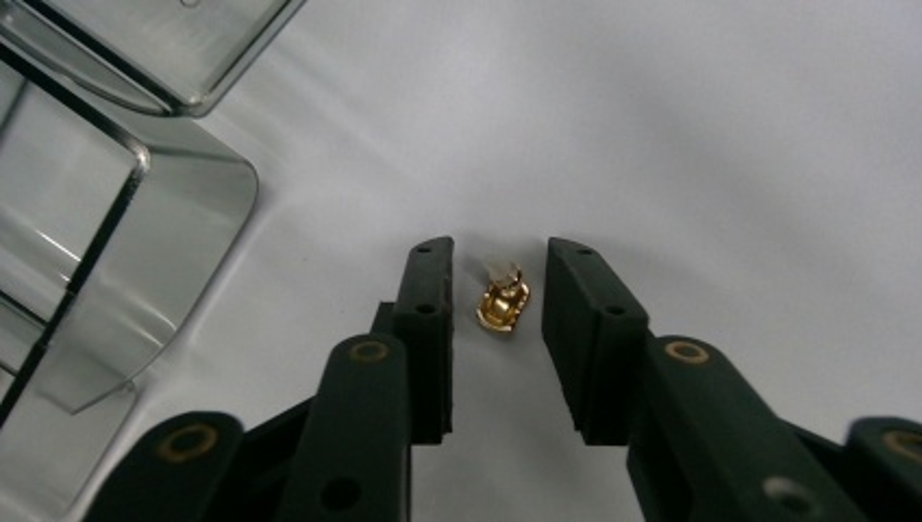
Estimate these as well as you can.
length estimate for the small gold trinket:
1.6 cm.
